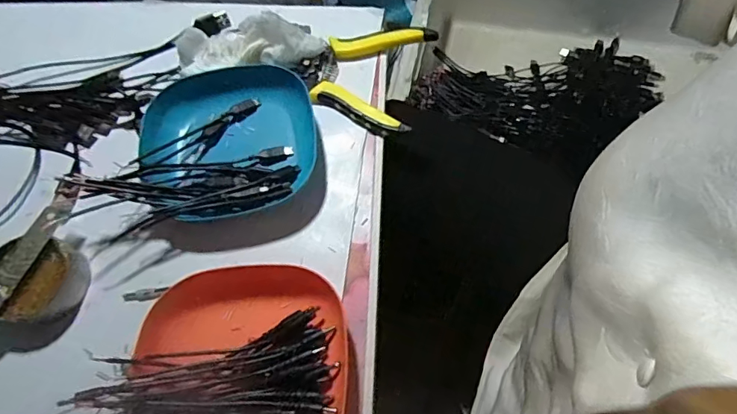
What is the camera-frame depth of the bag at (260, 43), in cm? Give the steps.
Edge pixels: (177, 51), (326, 40)
True span parallel to the image plane: about 13.7 cm
Span in the image = sqrt((326 - 177)^2 + (51 - 40)^2) = 149 px
Focal length: about 500 px
Depth = focal length * true span / span in the image = 500 * 13.7 / 149 = 46.0 cm
